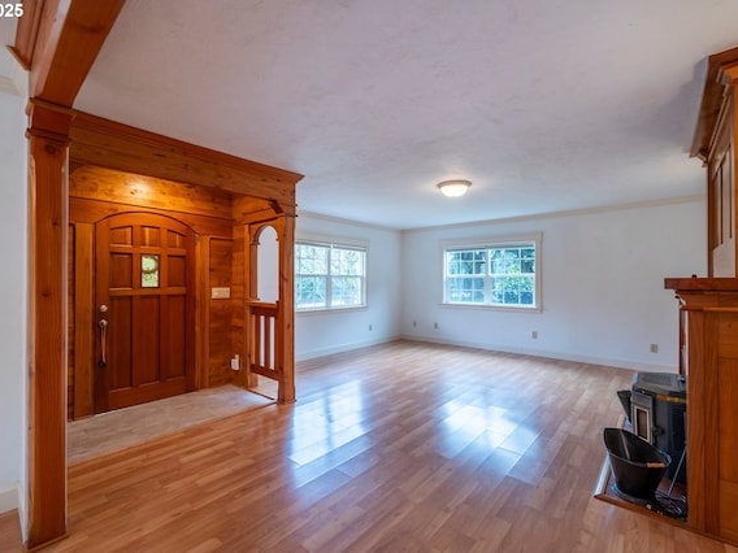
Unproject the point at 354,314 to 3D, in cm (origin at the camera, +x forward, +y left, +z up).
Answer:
(667, 27, -71)

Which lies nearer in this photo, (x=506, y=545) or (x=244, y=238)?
(x=506, y=545)

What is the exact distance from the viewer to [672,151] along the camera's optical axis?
3.01 m

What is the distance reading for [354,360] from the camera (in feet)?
18.8

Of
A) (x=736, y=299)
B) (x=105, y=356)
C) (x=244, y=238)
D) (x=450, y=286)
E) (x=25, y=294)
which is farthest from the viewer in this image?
(x=450, y=286)

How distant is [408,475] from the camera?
235 centimetres

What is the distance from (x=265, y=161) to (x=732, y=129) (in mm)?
3294

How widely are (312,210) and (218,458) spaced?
155 inches

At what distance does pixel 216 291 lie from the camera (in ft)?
14.2

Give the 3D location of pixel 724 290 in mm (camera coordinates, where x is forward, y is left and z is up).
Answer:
(1687, -1726, -66)

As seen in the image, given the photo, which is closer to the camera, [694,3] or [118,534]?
[694,3]

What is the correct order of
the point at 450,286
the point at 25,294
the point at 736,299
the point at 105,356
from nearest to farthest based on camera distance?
the point at 736,299
the point at 25,294
the point at 105,356
the point at 450,286

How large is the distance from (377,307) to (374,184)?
3.49m

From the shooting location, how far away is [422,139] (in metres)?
2.80

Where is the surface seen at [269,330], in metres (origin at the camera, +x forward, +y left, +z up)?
(4.05, 1.11, -0.60)

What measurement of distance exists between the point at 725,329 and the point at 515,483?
4.76 ft

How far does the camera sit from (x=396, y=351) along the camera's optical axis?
6.44 metres

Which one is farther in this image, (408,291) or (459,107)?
(408,291)

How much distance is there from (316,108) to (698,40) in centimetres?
200

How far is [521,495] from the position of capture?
213 cm

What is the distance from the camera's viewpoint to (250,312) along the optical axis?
14.2ft

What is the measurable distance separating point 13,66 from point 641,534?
413 cm

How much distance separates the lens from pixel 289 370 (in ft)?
12.4
